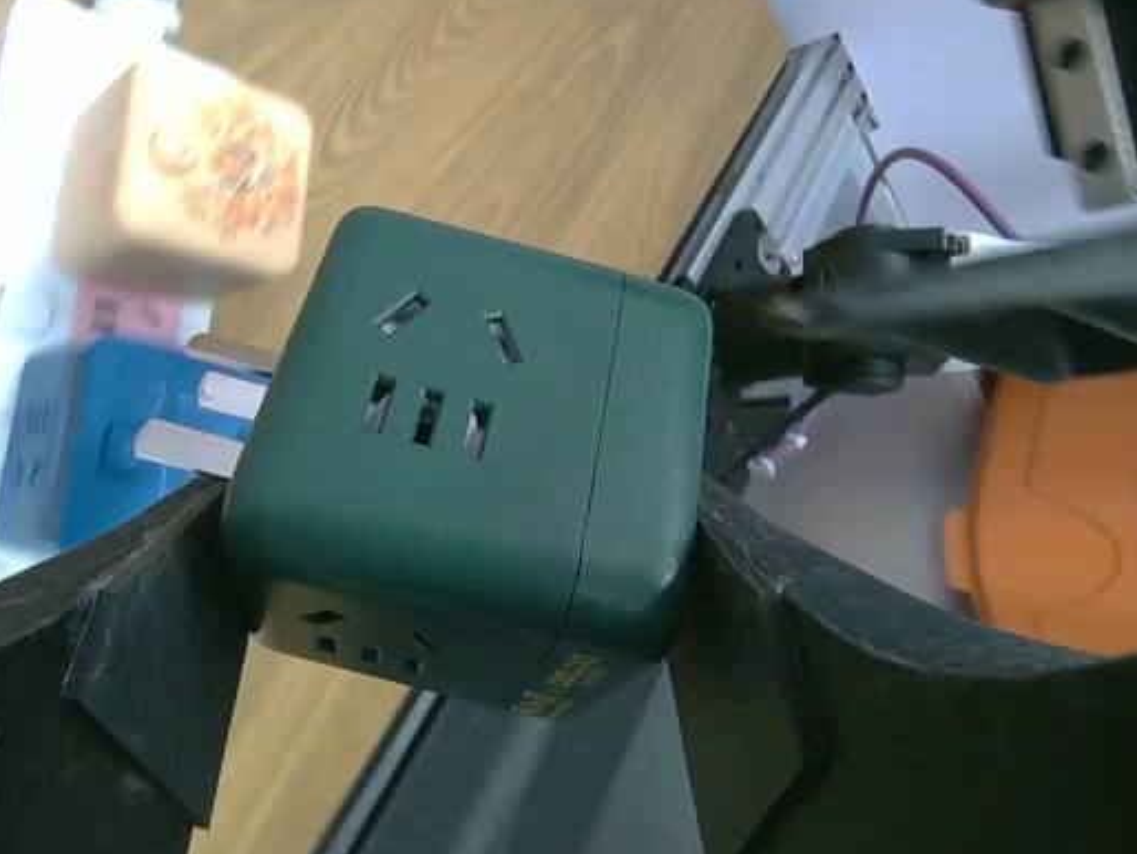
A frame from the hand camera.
1. Could you estimate how far the blue plug @ column 78, row 483 is from the camera?
a: 445 mm b: 939 mm c: 1978 mm d: 211 mm
d: 211 mm
2. Give me the direct distance from the white power strip @ column 9, row 306 to the blue plug @ column 78, row 483.
a: 51 mm b: 78 mm c: 33 mm d: 21 mm
b: 78 mm
3. how wide the dark green cube plug @ column 463, row 505 is?
a: 56 mm b: 97 mm
a: 56 mm
4. Nearer to camera: the white power strip @ column 9, row 306, or the dark green cube plug @ column 463, row 505?
a: the dark green cube plug b: the white power strip
a: the dark green cube plug
